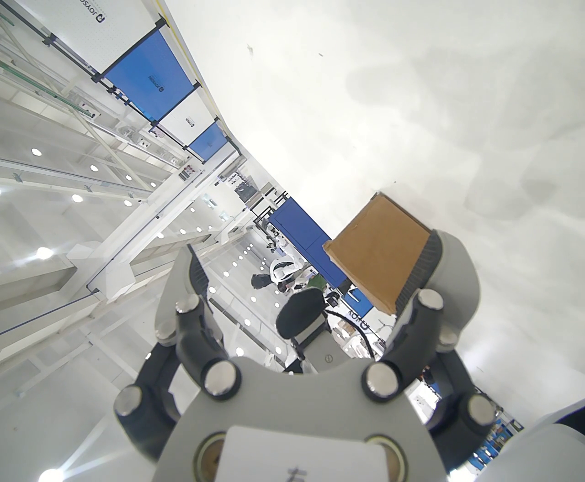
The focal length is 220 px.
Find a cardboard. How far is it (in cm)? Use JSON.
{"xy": [378, 248], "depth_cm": 21.0}
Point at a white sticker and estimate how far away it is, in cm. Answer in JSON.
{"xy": [252, 454], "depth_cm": 4.4}
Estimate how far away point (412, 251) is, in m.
0.204
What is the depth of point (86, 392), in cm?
264.2
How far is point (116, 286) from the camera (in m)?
3.752
